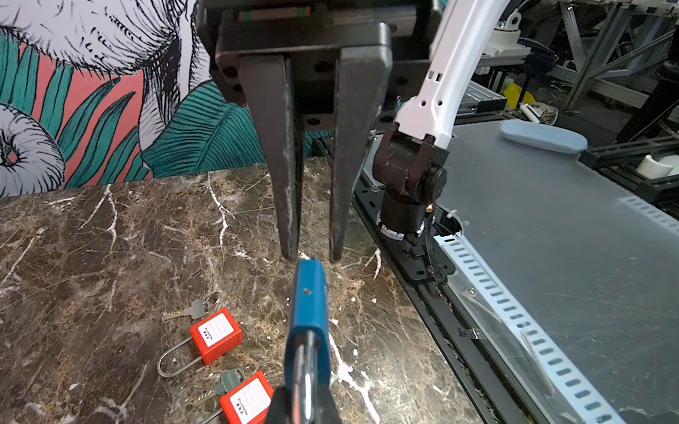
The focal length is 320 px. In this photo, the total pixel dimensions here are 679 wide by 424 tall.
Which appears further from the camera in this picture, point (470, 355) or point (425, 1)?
point (470, 355)

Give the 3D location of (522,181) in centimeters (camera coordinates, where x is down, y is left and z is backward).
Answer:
(-5.2, -33.6, -65.1)

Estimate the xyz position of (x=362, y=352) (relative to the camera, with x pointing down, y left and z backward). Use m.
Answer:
(0.145, -0.022, -0.358)

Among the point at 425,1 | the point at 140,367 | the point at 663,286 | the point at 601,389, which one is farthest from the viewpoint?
the point at 663,286

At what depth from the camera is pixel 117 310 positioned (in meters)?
0.358

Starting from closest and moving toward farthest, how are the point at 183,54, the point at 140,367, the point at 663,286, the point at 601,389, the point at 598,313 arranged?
1. the point at 140,367
2. the point at 601,389
3. the point at 598,313
4. the point at 663,286
5. the point at 183,54

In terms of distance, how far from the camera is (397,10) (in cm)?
13.5

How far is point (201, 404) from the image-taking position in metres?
0.295

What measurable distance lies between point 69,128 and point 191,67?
0.244 meters

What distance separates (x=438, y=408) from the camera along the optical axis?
325mm

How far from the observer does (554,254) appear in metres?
0.506

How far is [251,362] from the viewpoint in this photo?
13.09 inches

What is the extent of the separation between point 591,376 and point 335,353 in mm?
265

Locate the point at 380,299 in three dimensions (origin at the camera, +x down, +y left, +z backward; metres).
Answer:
(0.104, -0.049, -0.414)

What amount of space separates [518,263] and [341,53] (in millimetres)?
453

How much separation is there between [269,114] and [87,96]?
581 millimetres

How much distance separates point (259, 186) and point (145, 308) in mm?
274

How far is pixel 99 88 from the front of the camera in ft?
1.690

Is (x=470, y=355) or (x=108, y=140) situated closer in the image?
(x=470, y=355)

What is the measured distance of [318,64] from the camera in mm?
135

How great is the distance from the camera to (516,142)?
0.775 meters

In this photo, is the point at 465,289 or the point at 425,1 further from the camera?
the point at 465,289

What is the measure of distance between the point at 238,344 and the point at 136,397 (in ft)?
0.350
